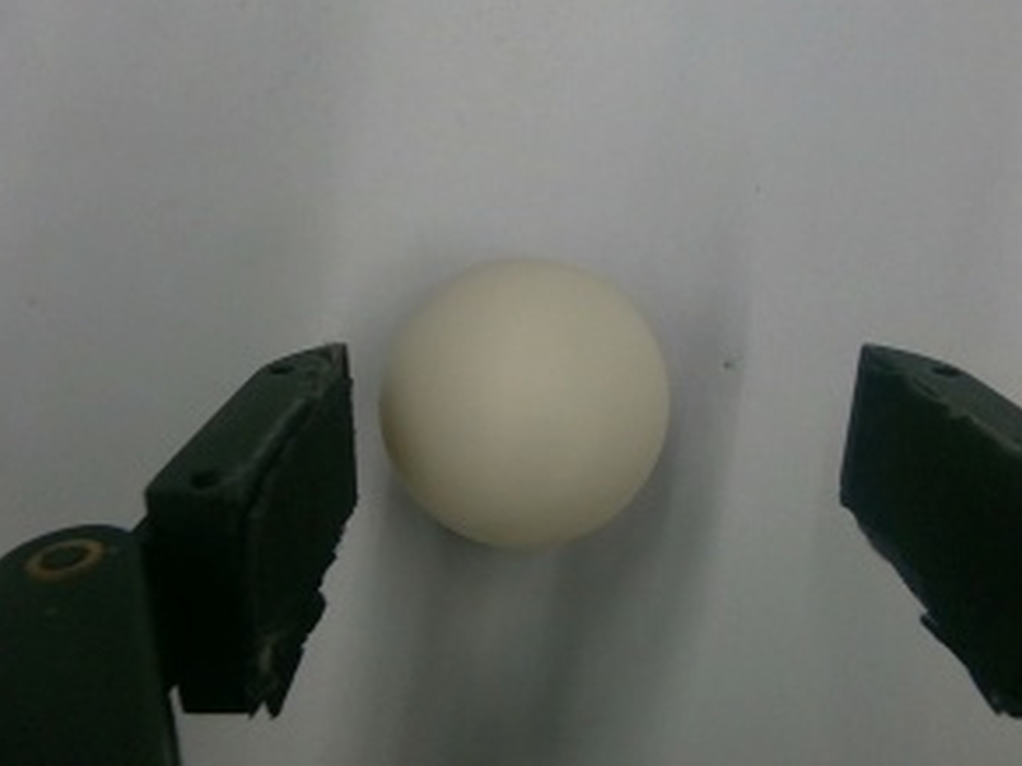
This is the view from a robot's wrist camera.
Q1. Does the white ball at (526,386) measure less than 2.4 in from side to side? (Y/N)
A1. Y

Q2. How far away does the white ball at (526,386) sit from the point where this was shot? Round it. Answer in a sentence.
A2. The white ball at (526,386) is at a depth of 9 cm.

